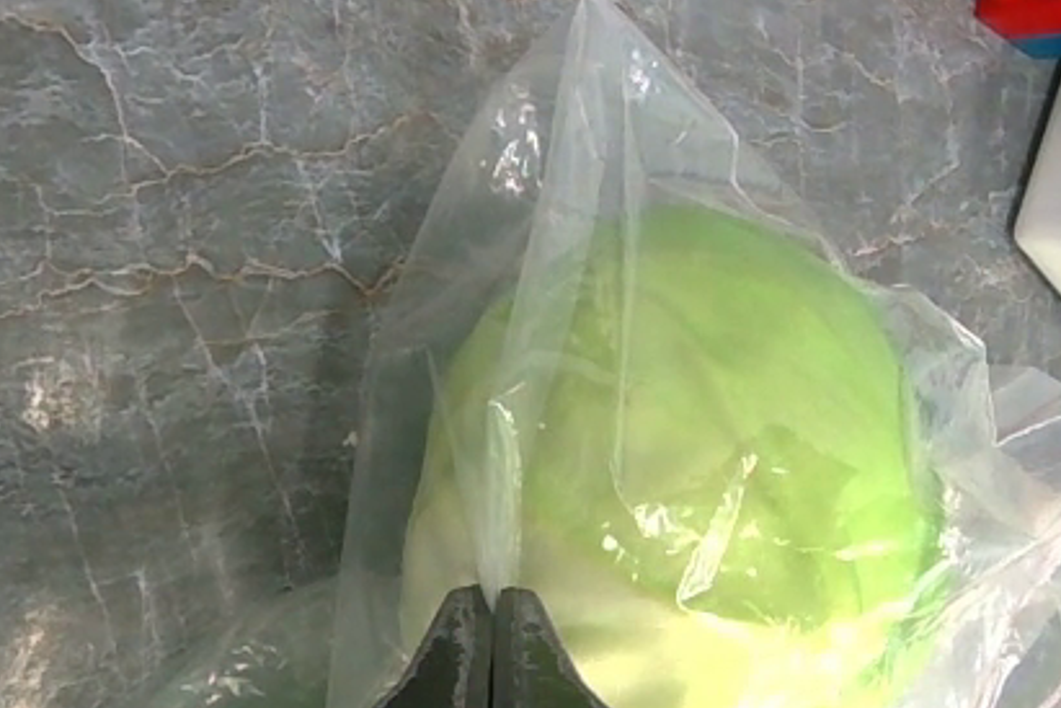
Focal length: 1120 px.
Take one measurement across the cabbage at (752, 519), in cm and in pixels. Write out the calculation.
Real size ≈ 7.9 cm
Opposite edges: (455, 355), (916, 610)
Size in the image = √((916 - 455)² + (610 - 355)²) = 527 px
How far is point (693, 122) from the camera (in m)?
0.239
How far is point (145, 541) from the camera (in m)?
0.179
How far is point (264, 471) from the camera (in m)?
0.191
